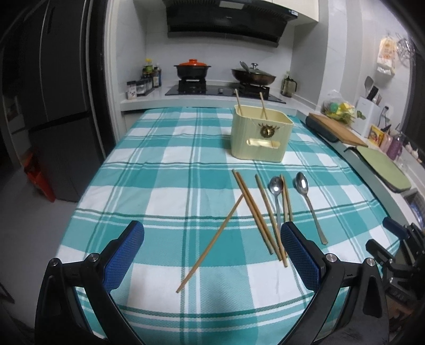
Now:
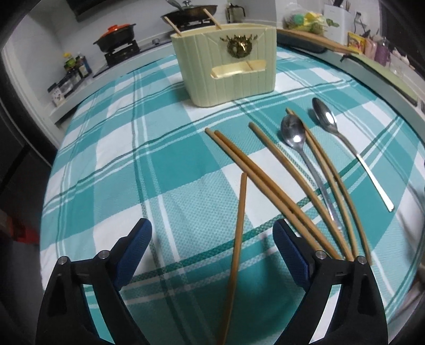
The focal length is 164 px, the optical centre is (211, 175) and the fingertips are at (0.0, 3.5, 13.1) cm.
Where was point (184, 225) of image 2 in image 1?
[207, 203]
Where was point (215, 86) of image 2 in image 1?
[247, 148]
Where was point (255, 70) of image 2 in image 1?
[272, 147]
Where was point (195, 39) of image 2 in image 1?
[246, 120]
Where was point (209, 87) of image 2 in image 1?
[243, 148]
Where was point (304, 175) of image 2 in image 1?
[271, 205]
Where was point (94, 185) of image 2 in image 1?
[158, 169]
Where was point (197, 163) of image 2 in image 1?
[222, 182]
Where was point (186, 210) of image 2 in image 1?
[210, 198]
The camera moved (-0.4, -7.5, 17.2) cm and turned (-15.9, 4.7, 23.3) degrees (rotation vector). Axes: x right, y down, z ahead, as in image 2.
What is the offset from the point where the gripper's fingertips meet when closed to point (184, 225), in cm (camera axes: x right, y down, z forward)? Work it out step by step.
Match in image 1: (207, 203)
Lens distortion: small
With the camera's turn undone = (207, 203) rotated by (15.9, -4.7, -23.3) degrees = (196, 160)
Shift in y = 160 - 225 = -65 px
Pixels from centre = 160 - 175 = -15 px
Depth = (focal length * move down - pixels from centre * move ahead) / shift = (164 * (-7.5) - (-15) * 17.2) / (-65) = (-1230 - (-258)) / (-65) = -972 / (-65) = 15.0 cm
Right of the camera = (x - centre x) * depth / focal length = (184 - 211) * 15.0 / 164 = -2.5 cm
Down from the camera = (y - centre y) * depth / focal length = (225 - 175) * 15.0 / 164 = 4.6 cm
Offset = (right, down, depth) - fingertips = (-2.5, 4.6, 15.0) - (0.0, 3.5, 13.1) = (-2.5, 1.1, 1.9) cm
Between the fingers? no
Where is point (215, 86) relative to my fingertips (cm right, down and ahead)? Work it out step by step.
Match in image 1: (247, 148)
Lens distortion: too large to triangulate
Estimated depth ~ 22.2 cm
Right of the camera ~ 0.7 cm
Down from the camera ~ -13.6 cm
Offset = (right, down, depth) - fingertips = (0.7, -13.6, 22.2) - (0.0, 3.5, 13.1) = (0.7, -17.1, 9.1) cm
Between the fingers? no
